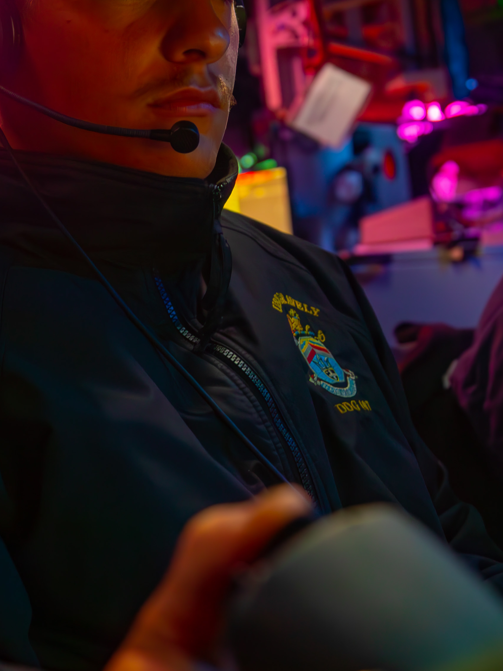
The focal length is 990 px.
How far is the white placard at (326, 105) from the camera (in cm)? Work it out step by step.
Edges: (349, 72), (314, 139)
True span ≈ 24.2 cm
Apparent span = √((349 - 314)² + (139 - 72)²) = 76 px
Distance from the camera = focal length · true span / apparent span = 990 · 24.2 / 76 = 315.2 cm
